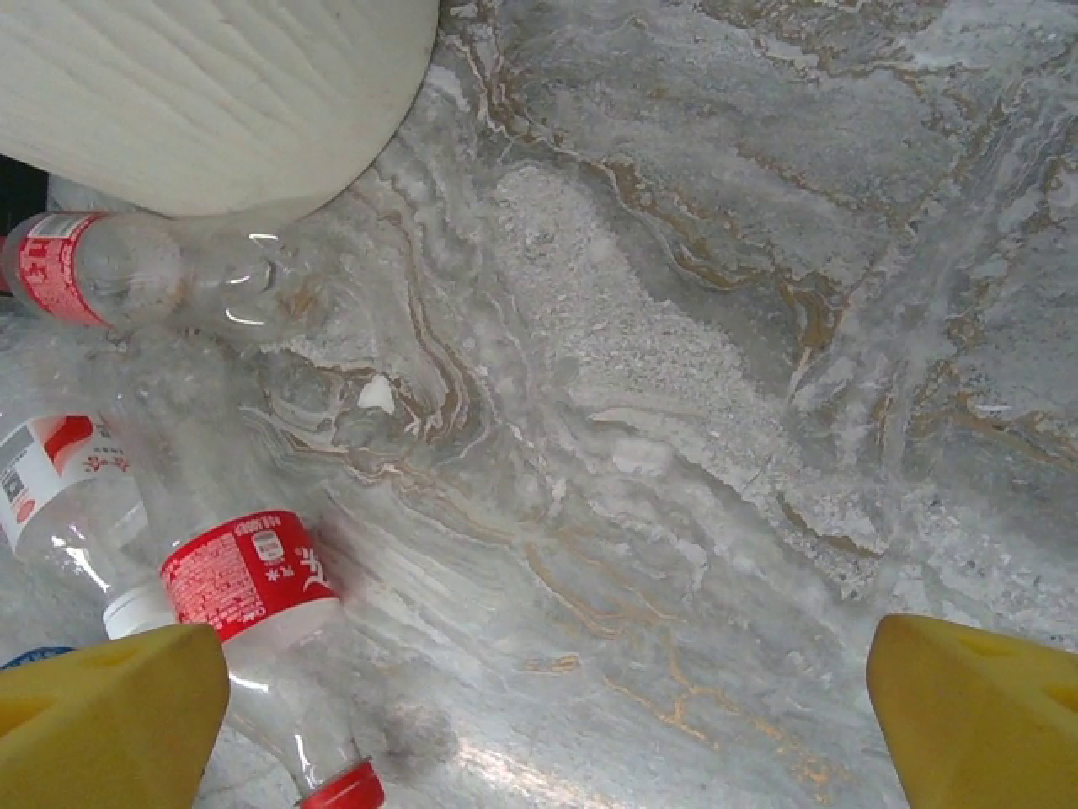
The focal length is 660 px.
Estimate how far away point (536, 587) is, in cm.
27.5
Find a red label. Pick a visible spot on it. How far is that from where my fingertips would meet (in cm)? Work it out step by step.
Where the fingertips would meet: at (548, 654), depth: about 9.3 cm
Red label: at (253, 568), depth: about 26.8 cm
Forward = object depth - fingertip depth = 26.8 - 9.3 = 17.5 cm
Right of the fingertips: about -11.9 cm
Down from the fingertips: about 3.2 cm
Distance = sqrt(forward^2 + right^2 + down^2) = sqrt(17.5^2 + (-11.9)^2 + 3.2^2) = 21.4 cm
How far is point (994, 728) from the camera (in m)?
0.069
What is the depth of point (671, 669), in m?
0.250
